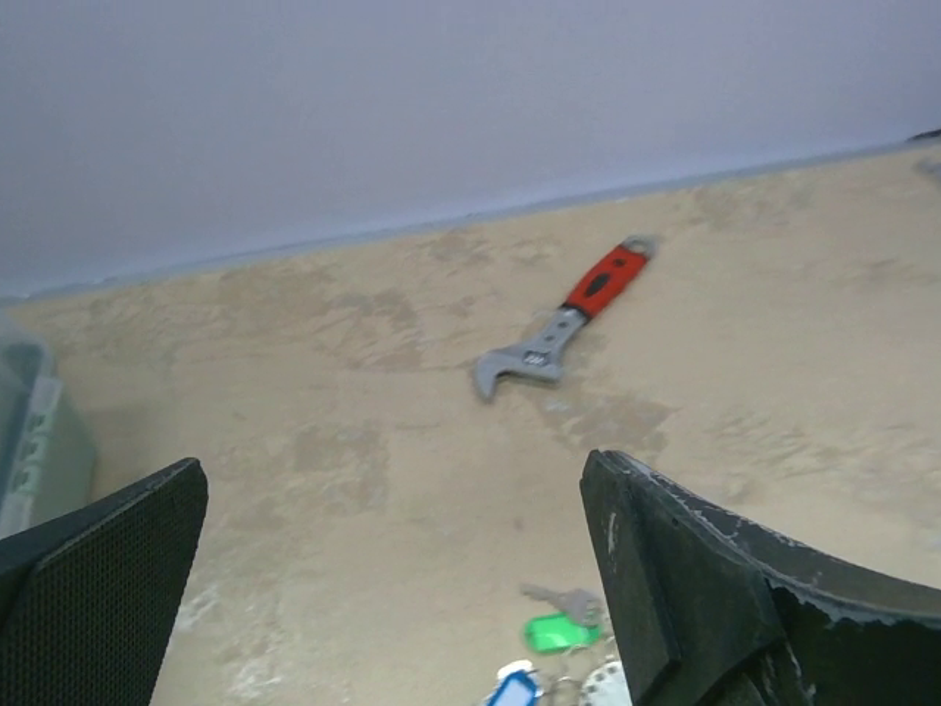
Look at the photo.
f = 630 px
end effector to the green tag axial: 5.5 cm.
range to the bare silver key at (577, 602): 40.9 cm.
